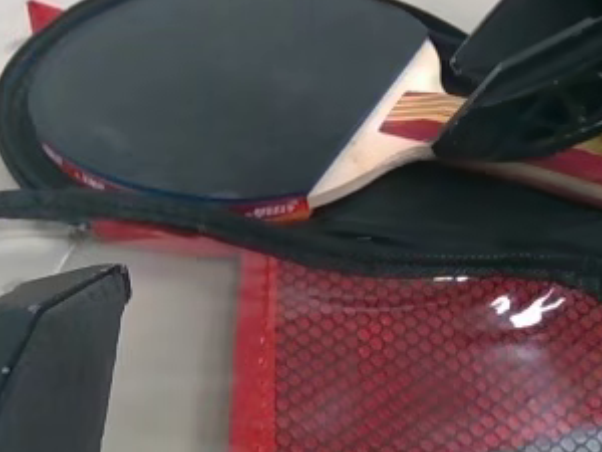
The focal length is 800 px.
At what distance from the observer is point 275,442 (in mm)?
188

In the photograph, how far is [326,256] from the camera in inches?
8.86

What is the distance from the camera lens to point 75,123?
295mm

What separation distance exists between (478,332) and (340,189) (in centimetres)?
7.3

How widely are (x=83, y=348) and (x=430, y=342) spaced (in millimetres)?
136

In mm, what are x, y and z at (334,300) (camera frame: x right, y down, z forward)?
(9, 20, 218)

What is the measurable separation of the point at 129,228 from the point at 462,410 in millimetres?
116

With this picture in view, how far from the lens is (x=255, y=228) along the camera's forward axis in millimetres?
235

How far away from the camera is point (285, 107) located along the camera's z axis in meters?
0.30

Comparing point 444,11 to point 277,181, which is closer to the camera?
point 277,181

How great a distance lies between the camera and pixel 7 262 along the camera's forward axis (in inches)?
9.93

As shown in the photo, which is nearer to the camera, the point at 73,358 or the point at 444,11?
the point at 73,358

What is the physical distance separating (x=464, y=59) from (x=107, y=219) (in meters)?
0.13

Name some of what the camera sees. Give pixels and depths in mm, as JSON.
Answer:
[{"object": "table tennis paddle", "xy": [225, 91], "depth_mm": 308}, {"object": "opened case", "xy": [342, 250], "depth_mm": 225}]

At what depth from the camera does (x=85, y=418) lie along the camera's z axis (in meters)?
0.09

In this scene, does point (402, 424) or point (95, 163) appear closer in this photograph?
point (402, 424)

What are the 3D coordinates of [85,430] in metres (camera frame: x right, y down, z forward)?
(-0.023, 0.022, 0.087)

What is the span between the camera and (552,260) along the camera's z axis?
0.22 m
